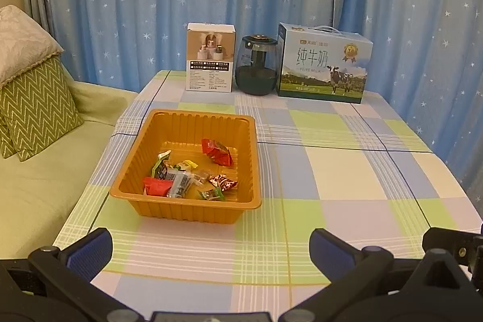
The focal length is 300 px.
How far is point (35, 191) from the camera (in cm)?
95.8
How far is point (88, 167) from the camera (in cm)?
110.4
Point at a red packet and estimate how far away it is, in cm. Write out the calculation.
Position in the image: (215, 150)
Edges: (201, 142), (232, 162)
Span in pixels = √((232 − 201)² + (162 − 142)²) = 37 px
Actual span ≈ 7.0 cm
Depth = focal length × actual span / span in pixels = 300 × 7.0 / 37 = 56.8 cm
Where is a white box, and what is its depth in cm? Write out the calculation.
Position in the image: (211, 42)
Edges: (186, 56), (233, 58)
Span in pixels = √((233 − 186)² + (58 − 56)²) = 47 px
Actual span ≈ 13.2 cm
Depth = focal length × actual span / span in pixels = 300 × 13.2 / 47 = 84.3 cm
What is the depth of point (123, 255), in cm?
40.0
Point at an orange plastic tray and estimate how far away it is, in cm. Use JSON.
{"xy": [175, 130], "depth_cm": 62.8}
